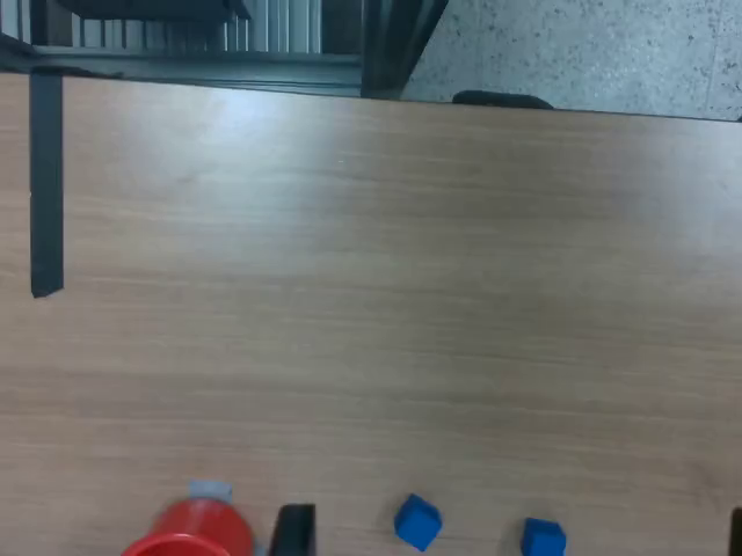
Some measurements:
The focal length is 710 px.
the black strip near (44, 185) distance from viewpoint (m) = 0.506
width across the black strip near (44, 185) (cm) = 2.3
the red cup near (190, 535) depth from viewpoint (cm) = 46.9
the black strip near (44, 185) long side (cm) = 15.6
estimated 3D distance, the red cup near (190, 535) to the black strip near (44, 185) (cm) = 26.3
